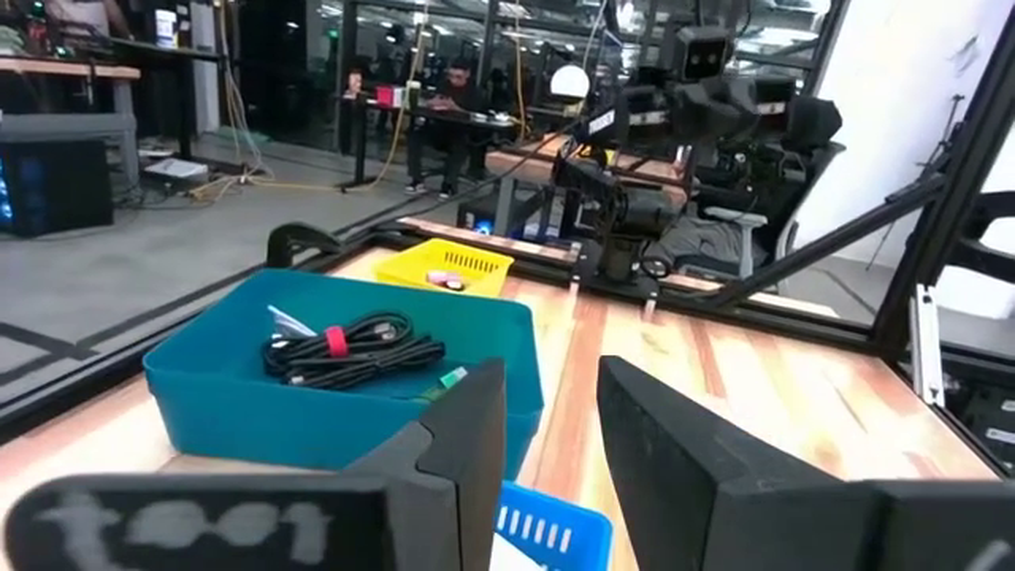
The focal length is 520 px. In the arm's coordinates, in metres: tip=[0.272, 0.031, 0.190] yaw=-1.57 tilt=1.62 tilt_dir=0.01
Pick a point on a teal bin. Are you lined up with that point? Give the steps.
Teal bin: at (241, 417)
Spot straight below the gripper: below the image
Gap right in the image ≈ -0.157 m
Gap up in the image ≈ 0.184 m
Image right, in the arm's axes = (cos(yaw), sin(yaw)) = (cos(-1.57), sin(-1.57)) = (0.001, -1.000)
Image up, in the arm's axes = (-sin(yaw), cos(yaw)) = (1.000, 0.001)
Move = gap right × image right + gap up × image up = -0.157 × (0.001, -1.000) + 0.184 × (1.000, 0.001) = (0.184, 0.157) m
Goal = tip + move = (0.272, 0.031) + (0.184, 0.157) = (0.456, 0.188) m
Length of the move = √(0.184² + 0.157²) = 0.242 m
Lined up (within 0.02 m)? 0.242 ≥ 0.02, so no
